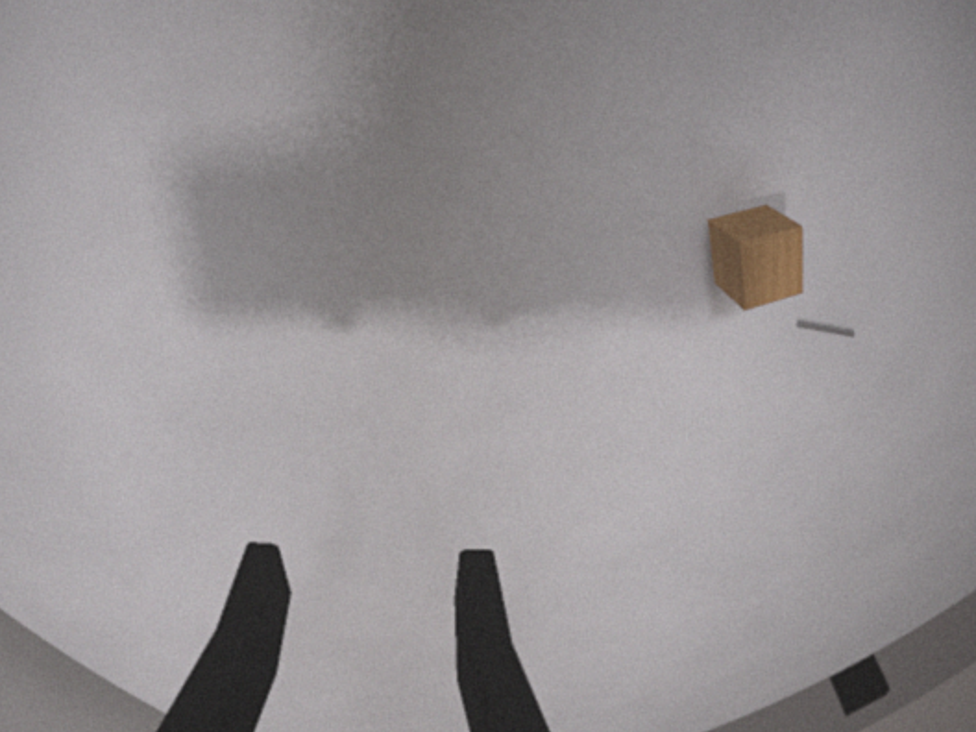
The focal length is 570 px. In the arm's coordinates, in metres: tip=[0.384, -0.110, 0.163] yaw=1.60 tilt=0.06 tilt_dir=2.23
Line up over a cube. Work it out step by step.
Cube: pixel (756, 256)
Going straight down, the gripper lands at: (377, 344)
Offset right in the picture ~ 0.119 m
Offset up in the picture ~ 0.049 m
Picture right, in the arm's axes = (cos(yaw), sin(yaw)) = (cos(1.60), sin(1.60)) = (-0.029, 1.000)
Picture up, in the arm's axes = (-sin(yaw), cos(yaw)) = (-1.000, -0.029)
Move = offset right * picture right + offset up * picture up = 0.119 * (-0.029, 1.000) + 0.049 * (-1.000, -0.029) = (-0.052, 0.118) m
Goal = tip + move = (0.384, -0.110) + (-0.052, 0.118) = (0.332, 0.008) m
Distance to move = sqrt((-0.052)**2 + 0.118**2) = 0.129 m
Lined up before the move (within 0.02 m)? 0.129 >= 0.02, so no
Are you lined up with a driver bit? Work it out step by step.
Driver bit: pixel (825, 328)
Going straight down, the gripper lands at: (377, 344)
Offset right in the picture ~ 0.184 m
Offset up in the picture ~ 0.015 m
Picture right, in the arm's axes = (cos(yaw), sin(yaw)) = (cos(1.60), sin(1.60)) = (-0.029, 1.000)
Picture up, in the arm's axes = (-sin(yaw), cos(yaw)) = (-1.000, -0.029)
Move = offset right * picture right + offset up * picture up = 0.184 * (-0.029, 1.000) + 0.015 * (-1.000, -0.029) = (-0.020, 0.184) m
Goal = tip + move = (0.384, -0.110) + (-0.020, 0.184) = (0.364, 0.074) m
Distance to move = sqrt((-0.020)**2 + 0.184**2) = 0.185 m
Lined up (within 0.02 m)? 0.185 >= 0.02, so no
